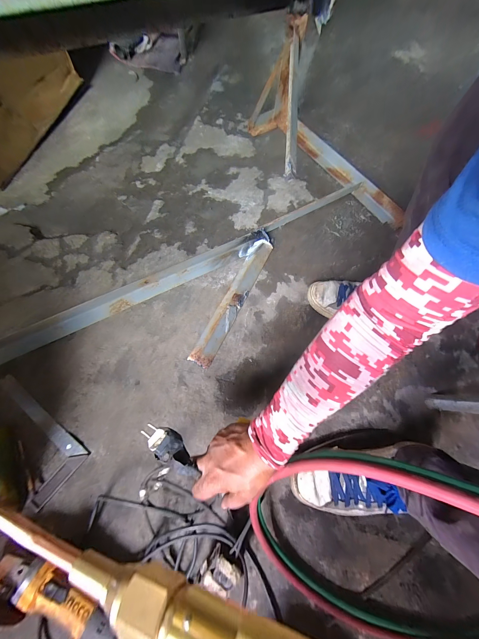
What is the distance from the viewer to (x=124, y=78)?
3.204 feet

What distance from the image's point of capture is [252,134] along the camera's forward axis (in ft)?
2.758

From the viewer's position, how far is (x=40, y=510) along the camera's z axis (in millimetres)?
428

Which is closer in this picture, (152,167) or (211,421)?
(211,421)

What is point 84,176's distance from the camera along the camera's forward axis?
780mm

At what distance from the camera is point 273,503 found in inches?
17.75

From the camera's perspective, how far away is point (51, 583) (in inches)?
13.62

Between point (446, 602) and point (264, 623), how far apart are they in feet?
1.956

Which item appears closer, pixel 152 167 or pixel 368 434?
pixel 368 434

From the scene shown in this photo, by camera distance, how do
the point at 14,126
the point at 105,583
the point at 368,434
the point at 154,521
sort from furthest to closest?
the point at 14,126
the point at 368,434
the point at 154,521
the point at 105,583

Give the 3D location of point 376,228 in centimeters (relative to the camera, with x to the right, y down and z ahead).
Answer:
(40.2, -26.6, 70.1)

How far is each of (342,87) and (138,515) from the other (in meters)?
1.510

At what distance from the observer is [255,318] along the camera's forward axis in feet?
1.928

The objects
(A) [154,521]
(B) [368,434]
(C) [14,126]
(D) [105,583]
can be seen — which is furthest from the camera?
(C) [14,126]

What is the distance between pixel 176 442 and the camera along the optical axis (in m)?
0.322

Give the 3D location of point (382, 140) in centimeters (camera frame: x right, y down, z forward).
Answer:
(51.4, -64.4, 86.0)

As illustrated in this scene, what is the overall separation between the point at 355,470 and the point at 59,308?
2.199ft

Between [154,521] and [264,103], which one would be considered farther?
[264,103]

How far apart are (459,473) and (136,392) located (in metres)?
0.557

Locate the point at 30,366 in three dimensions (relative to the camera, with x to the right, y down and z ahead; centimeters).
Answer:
(-45.3, 10.2, 51.7)

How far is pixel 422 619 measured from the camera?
40.0 centimetres

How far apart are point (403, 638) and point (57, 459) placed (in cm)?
65.9

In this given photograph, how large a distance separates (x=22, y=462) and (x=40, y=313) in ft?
1.022
